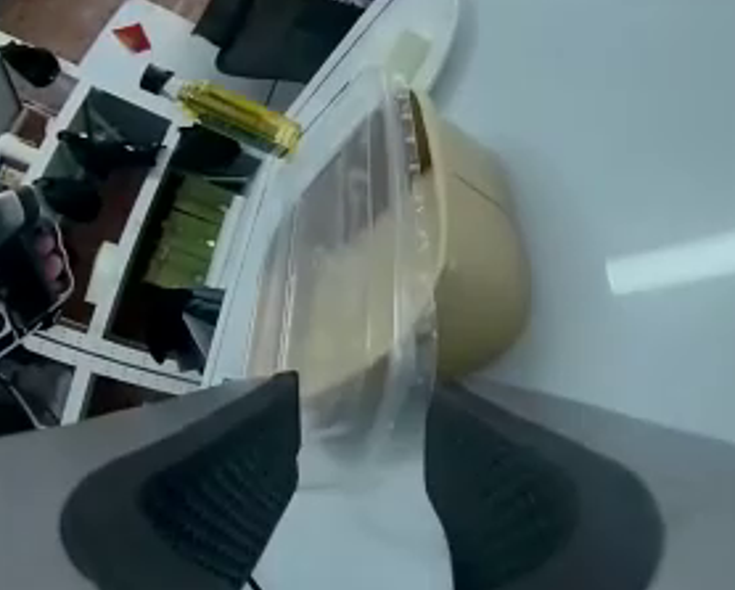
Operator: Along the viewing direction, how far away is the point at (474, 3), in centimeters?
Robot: 21.0 cm
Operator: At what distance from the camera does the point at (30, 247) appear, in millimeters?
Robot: 237 mm
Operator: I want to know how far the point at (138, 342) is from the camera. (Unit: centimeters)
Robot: 179.6 cm
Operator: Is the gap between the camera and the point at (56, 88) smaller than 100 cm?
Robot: no
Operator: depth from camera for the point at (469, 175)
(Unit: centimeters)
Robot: 13.7 cm
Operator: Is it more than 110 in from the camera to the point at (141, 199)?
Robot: no
